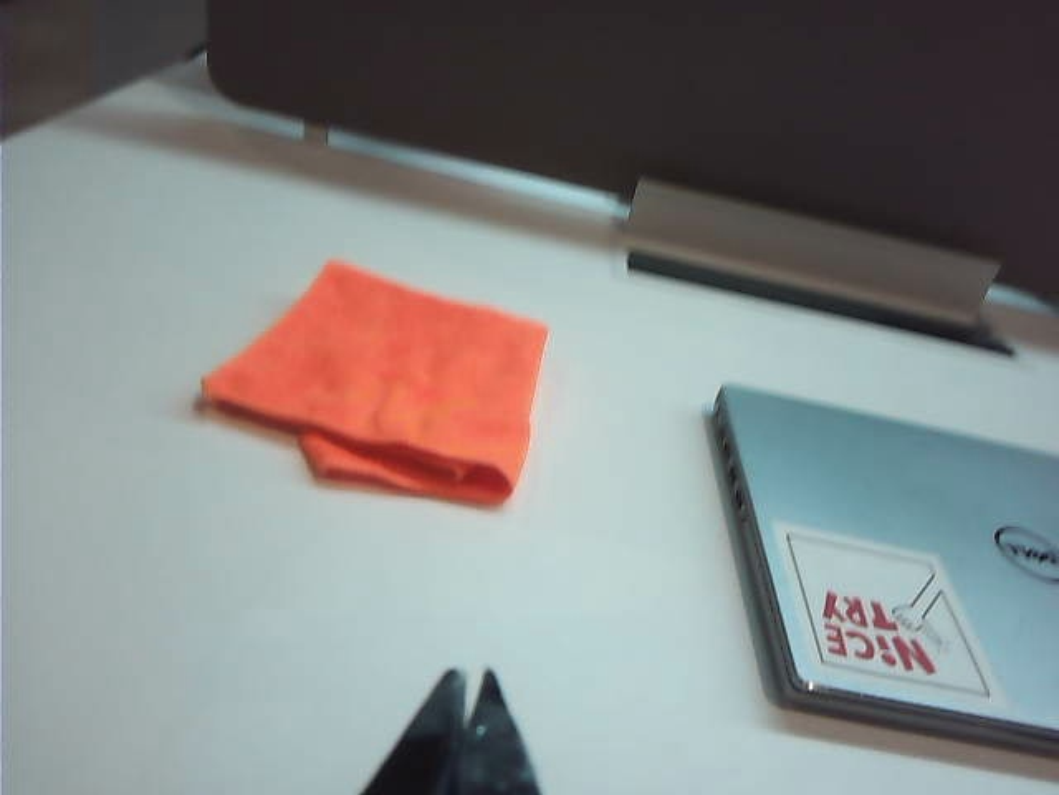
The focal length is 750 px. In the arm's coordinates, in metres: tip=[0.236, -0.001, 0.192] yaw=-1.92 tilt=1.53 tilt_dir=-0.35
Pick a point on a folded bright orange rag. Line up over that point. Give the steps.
Folded bright orange rag: pixel (383, 383)
Spot straight below the gripper: below the picture
Gap right in the picture ≈ -0.057 m
Gap up in the picture ≈ 0.303 m
Picture right, in the arm's axes = (cos(yaw), sin(yaw)) = (cos(-1.92), sin(-1.92)) = (-0.342, -0.940)
Picture up, in the arm's axes = (-sin(yaw), cos(yaw)) = (0.940, -0.342)
Move = gap right × picture right + gap up × picture up = -0.057 × (-0.342, -0.940) + 0.303 × (0.940, -0.342) = (0.304, -0.050) m
New position = tip + move = (0.236, -0.001) + (0.304, -0.050) = (0.540, -0.051) m
Length of the move = √(0.304² + (-0.050)²) = 0.308 m
Lined up before moving (within 0.02 m)? 0.308 ≥ 0.02, so no
